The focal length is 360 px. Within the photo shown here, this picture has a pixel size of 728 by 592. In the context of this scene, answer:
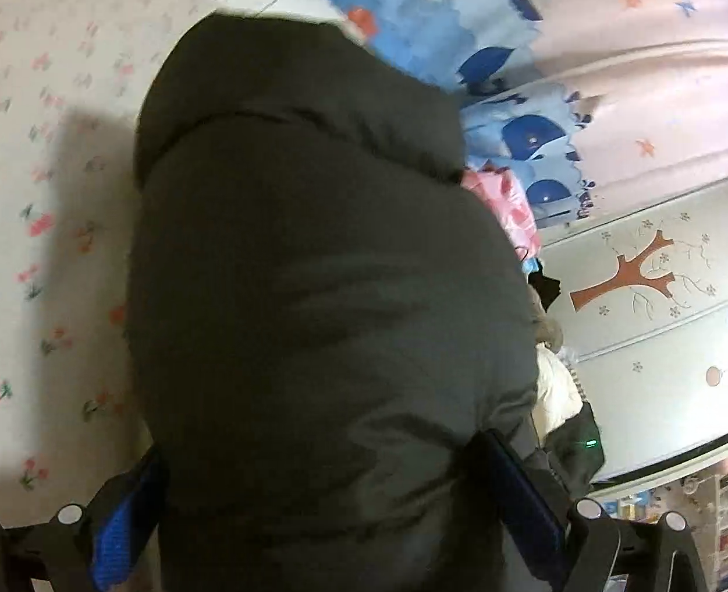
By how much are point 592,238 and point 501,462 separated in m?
1.94

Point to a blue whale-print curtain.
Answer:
[445,23]

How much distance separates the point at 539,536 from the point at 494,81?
1.28m

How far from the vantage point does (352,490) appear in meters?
0.07

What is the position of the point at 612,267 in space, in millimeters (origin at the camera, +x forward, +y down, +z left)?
(1491, -180, -1257)

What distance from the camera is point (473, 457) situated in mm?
100

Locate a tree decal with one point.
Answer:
[637, 291]

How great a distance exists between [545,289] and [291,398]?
180.0cm

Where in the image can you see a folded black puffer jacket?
[323,297]

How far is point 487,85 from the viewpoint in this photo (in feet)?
3.29

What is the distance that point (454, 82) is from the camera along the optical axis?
3.083 ft

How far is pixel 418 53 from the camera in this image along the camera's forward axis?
0.82 m

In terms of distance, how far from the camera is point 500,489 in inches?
3.48

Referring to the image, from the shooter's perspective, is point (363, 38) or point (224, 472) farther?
point (363, 38)

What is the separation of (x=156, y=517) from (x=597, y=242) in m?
2.00

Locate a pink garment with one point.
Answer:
(503, 204)

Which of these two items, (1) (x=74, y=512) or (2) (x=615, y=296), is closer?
(1) (x=74, y=512)

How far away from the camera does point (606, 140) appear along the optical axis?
3.288 feet

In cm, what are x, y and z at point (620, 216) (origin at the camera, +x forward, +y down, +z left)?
(145.0, -44.0, -130.3)

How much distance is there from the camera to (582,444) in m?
1.18

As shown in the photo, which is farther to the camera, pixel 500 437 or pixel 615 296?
pixel 615 296
